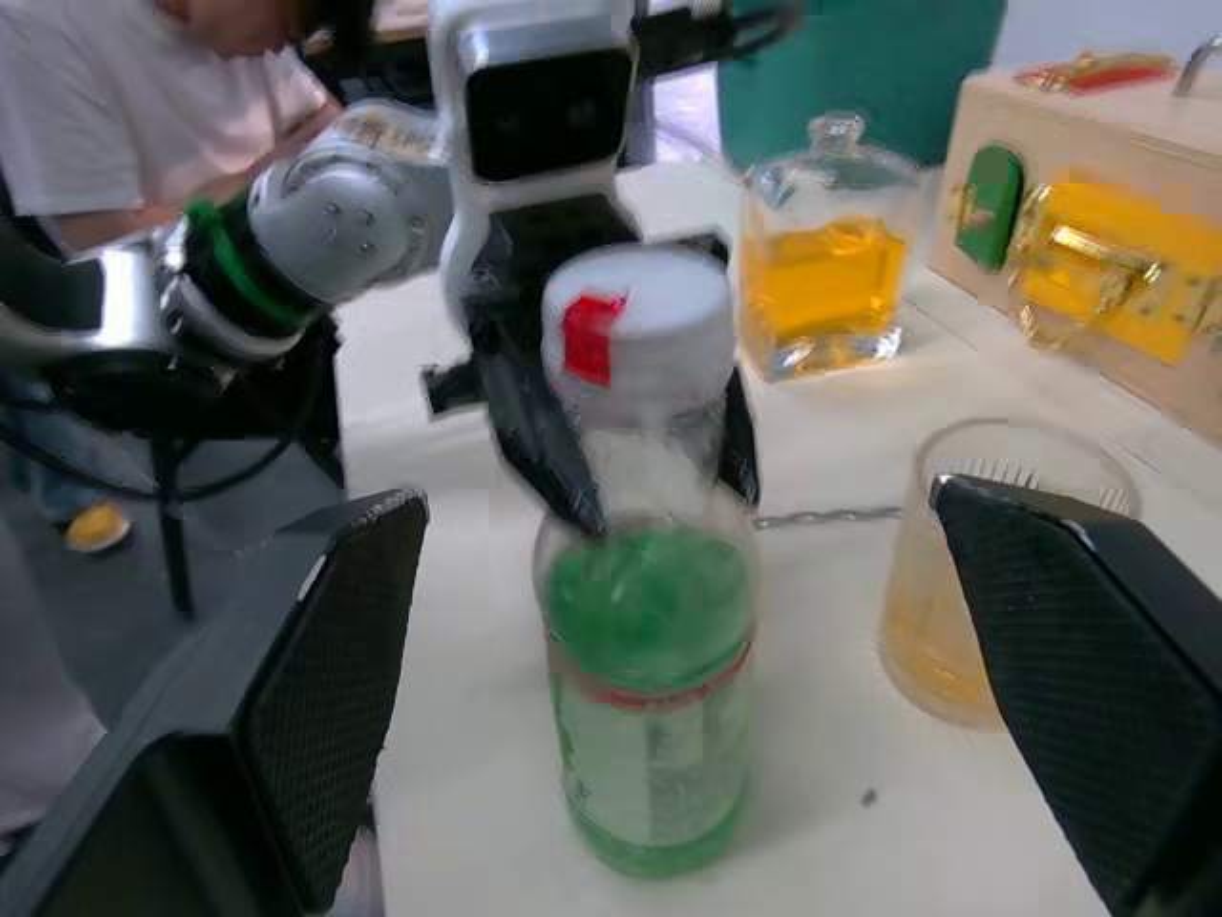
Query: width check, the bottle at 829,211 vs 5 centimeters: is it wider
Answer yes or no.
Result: Yes
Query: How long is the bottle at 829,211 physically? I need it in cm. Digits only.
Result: 14.3
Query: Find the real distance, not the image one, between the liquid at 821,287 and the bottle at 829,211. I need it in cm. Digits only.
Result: 4.3
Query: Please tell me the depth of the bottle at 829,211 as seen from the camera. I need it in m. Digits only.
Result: 0.406
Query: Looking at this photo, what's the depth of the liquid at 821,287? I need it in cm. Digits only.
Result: 42.6
